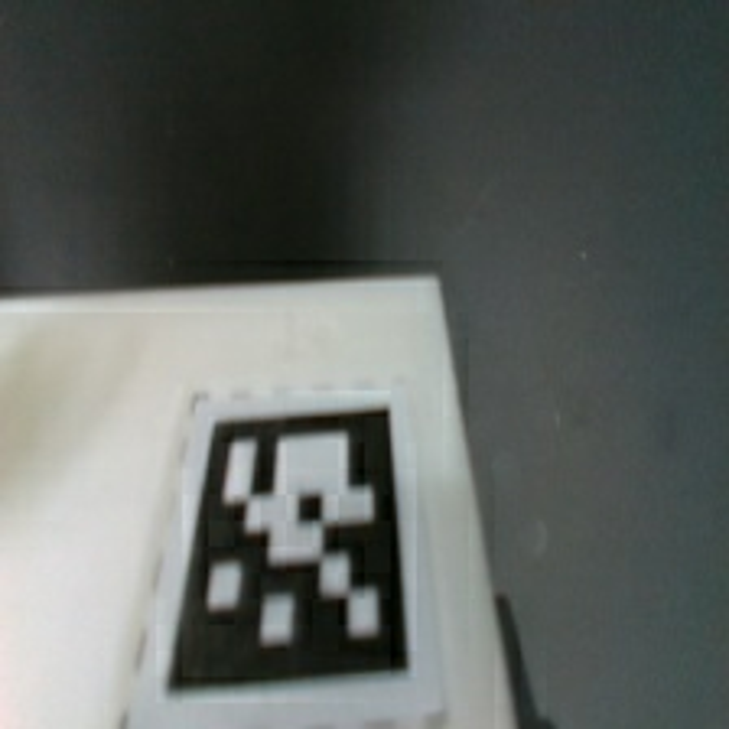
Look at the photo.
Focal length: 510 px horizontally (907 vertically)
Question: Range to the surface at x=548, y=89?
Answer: approximately 11.7 centimetres

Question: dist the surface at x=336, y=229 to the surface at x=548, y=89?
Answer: approximately 5.2 centimetres

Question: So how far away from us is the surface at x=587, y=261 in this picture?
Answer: approximately 13.0 centimetres

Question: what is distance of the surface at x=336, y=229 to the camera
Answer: approximately 12.6 centimetres

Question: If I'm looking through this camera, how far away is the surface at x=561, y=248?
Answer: approximately 12.9 centimetres

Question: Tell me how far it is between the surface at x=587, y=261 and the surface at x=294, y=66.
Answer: approximately 7.7 centimetres

